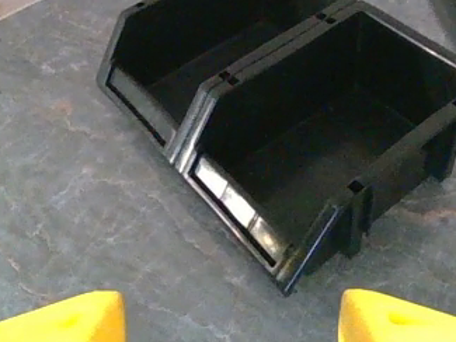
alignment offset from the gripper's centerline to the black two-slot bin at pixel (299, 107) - Right: 5 cm and down: 11 cm
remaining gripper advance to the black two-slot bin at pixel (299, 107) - 31 cm
